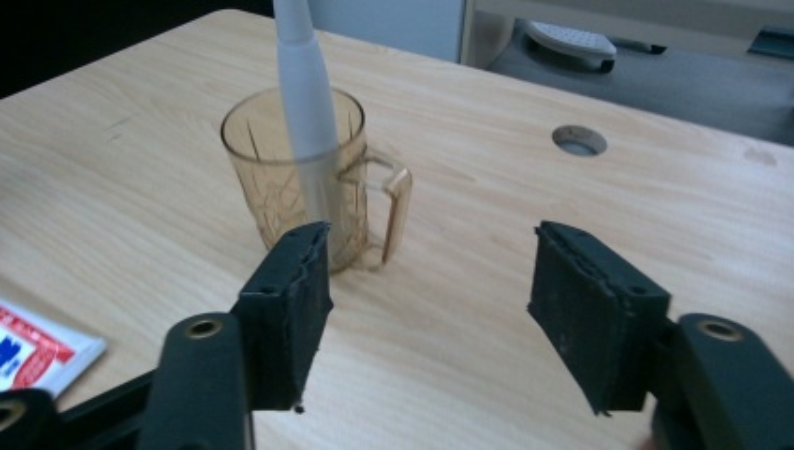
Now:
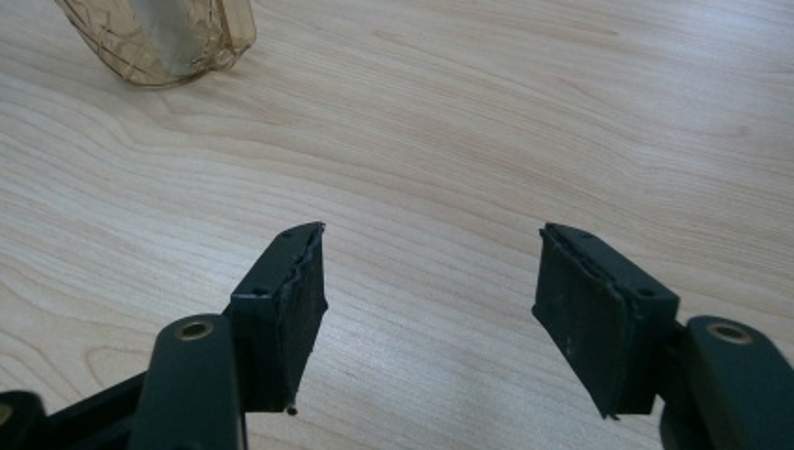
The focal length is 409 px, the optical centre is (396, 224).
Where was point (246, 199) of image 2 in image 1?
[391, 407]
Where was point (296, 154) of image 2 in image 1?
[433, 363]
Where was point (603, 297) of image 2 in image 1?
on the gripper
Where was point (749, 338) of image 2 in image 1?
on the gripper
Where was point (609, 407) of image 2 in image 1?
on the gripper
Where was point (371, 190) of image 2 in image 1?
[504, 411]
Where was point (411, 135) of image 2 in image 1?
[534, 354]
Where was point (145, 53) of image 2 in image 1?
hidden
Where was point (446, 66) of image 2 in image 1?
hidden
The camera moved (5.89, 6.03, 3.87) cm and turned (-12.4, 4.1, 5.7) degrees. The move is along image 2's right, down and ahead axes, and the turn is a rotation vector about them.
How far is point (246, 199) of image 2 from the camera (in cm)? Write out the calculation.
Match in image 1: (391, 407)
Lens distortion: small
With the camera's turn undone = (391, 407) rotated by (12.4, -4.1, -5.7) degrees = (376, 310)
Parallax in x = 376 - 246 = 130 px
Pixels from centre = 376 - 396 = -20 px
Depth = (focal length × move right - pixels from centre × move ahead) / parallax = (409 × 5.89 - (-20) × 3.87) / 130 = (2409.01 - (-77.4)) / 130 = 2486.41 / 130 = 19.1 cm
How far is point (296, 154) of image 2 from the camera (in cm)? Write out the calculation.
Match in image 1: (433, 363)
Lens distortion: small
With the camera's turn undone = (433, 363) rotated by (12.4, -4.1, -5.7) degrees = (411, 267)
Parallax in x = 411 - 296 = 115 px
Pixels from centre = 411 - 396 = 15 px
Depth = (focal length × move right - pixels from centre × move ahead) / parallax = (409 × 5.89 - 15 × 3.87) / 115 = (2409.01 - 58.05) / 115 = 2350.96 / 115 = 20.4 cm
